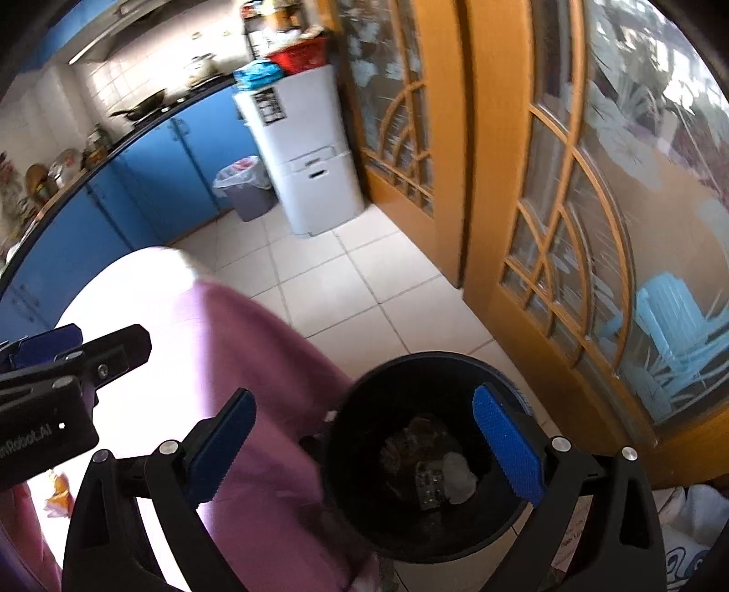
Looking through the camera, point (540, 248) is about 44 cm away.
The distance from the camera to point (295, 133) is 84 cm.
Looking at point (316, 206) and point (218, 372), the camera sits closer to point (218, 372).
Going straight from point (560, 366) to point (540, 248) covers 27 cm.
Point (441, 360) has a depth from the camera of 28 cm.
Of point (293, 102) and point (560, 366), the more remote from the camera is point (293, 102).
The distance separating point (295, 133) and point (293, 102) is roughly 13 cm.
